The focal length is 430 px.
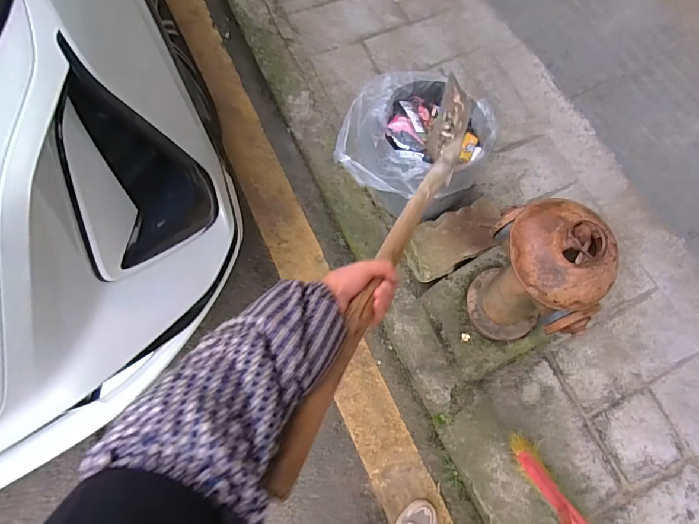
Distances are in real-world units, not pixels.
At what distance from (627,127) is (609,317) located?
69.9cm

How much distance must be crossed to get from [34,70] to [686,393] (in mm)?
1476

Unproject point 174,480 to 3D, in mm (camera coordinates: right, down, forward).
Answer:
(-107, 137, 283)

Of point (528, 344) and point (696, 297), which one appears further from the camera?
point (696, 297)

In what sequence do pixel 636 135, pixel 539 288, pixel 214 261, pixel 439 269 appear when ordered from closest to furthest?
pixel 539 288, pixel 214 261, pixel 439 269, pixel 636 135

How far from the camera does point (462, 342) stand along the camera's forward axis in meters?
1.048

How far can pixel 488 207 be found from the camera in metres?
1.189

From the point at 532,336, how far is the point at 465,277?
0.221 m

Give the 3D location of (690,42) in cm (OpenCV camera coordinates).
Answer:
(132.4, -85.2, 150.9)

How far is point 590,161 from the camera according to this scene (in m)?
1.320

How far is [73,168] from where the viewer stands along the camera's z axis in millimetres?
640

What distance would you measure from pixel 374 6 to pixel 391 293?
1458mm

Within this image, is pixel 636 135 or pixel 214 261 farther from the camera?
pixel 636 135

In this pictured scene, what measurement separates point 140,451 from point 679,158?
5.408 ft

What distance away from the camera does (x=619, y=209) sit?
126.4cm

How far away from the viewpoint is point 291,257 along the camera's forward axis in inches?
53.69

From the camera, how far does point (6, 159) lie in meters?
0.534

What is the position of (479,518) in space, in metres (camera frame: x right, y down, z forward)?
(0.341, 0.666, 1.081)

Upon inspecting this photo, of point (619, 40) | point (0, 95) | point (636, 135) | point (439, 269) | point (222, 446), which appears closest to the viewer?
point (222, 446)

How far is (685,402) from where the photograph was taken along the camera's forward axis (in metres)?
1.038

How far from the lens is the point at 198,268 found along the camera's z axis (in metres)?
0.953

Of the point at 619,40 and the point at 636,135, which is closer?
the point at 636,135

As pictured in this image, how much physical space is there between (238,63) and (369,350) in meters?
1.170
